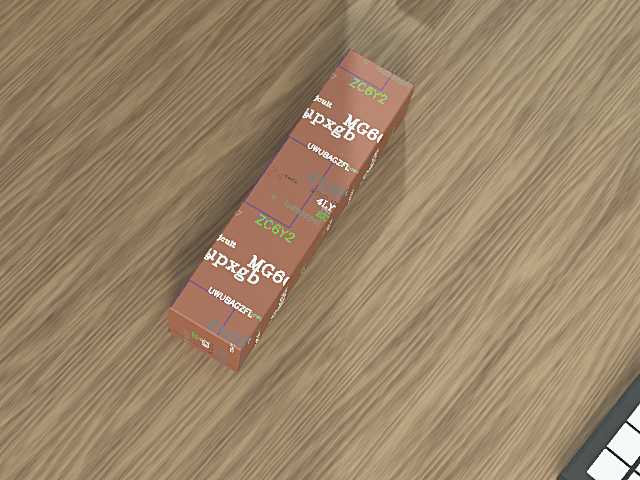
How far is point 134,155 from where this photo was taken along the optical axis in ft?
2.559

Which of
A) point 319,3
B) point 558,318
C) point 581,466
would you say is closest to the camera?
point 581,466

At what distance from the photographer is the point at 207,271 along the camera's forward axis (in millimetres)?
715

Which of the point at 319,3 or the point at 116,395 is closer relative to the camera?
the point at 116,395

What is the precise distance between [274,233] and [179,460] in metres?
0.130

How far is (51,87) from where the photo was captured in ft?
2.598

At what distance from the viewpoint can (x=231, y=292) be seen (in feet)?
2.336

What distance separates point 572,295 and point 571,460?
10.0 cm

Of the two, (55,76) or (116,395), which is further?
(55,76)

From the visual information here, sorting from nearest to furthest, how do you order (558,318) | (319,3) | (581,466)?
(581,466) < (558,318) < (319,3)

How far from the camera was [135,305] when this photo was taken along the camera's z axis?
0.743m

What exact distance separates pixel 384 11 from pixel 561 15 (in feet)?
0.368

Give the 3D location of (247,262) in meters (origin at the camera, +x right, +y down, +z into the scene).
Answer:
(-0.038, 0.012, 0.720)

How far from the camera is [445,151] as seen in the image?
2.634 ft

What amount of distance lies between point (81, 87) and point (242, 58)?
0.097 meters

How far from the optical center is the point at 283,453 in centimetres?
71.9

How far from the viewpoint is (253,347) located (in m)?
0.739

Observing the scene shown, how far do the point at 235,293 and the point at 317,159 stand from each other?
0.092m

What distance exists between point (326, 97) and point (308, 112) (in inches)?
0.57

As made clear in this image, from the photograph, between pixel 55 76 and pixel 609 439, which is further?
pixel 55 76

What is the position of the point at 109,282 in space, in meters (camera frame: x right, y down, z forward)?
(-0.116, 0.023, 0.747)

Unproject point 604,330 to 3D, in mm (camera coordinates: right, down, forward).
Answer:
(161, 51, 767)

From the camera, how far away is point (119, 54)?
2.643 ft
